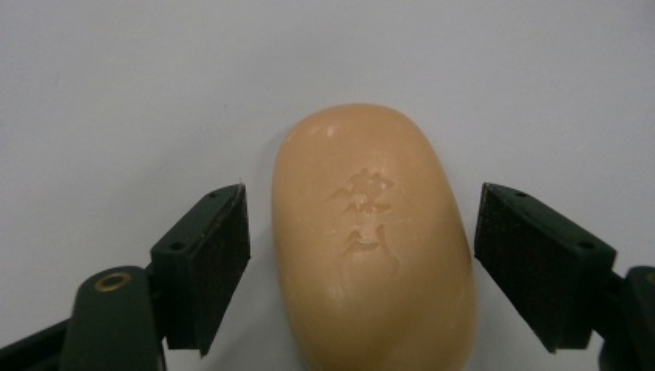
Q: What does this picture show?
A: A peach-coloured, rounded object that looks like a bar of soap sits on a plain pale surface between two dark gripper fingers.
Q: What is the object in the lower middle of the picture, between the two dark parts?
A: It looks like a peach-coloured bar of soap.
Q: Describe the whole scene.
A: A smooth, rounded, peach-coloured bar that looks like soap, with a worn mark pressed into its top, lies on a plain light grey surface. Two dark gripper fingers reach in from the left and right, one on each side of it. Nothing else is on the surface apart from tiny specks.
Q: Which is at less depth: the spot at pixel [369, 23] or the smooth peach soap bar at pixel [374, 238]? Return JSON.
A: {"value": "smooth peach soap bar at pixel [374, 238]"}
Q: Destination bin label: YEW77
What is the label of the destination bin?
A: YEW77
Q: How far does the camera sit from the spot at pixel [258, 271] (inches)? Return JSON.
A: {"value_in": 4.6}
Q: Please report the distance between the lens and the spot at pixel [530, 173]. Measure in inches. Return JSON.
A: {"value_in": 5.0}
